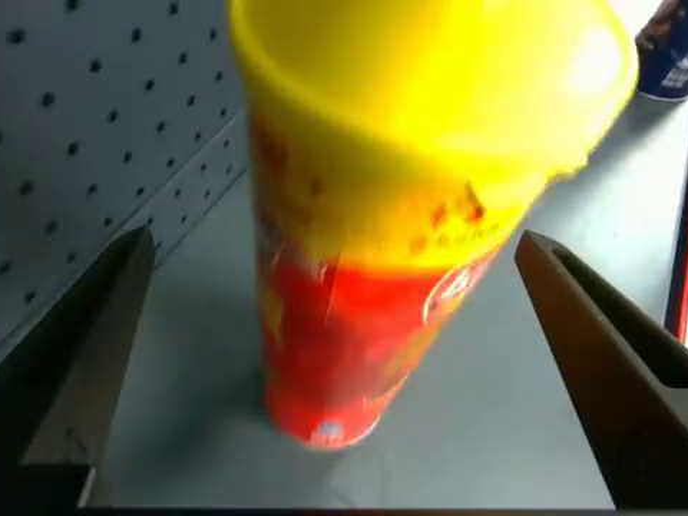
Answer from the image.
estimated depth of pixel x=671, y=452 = 0.08 meters.
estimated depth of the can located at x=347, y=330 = 0.13 meters.
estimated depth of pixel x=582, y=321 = 0.10 meters.
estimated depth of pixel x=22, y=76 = 0.16 meters.
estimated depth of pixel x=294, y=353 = 0.16 meters.
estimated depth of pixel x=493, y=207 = 0.09 meters.
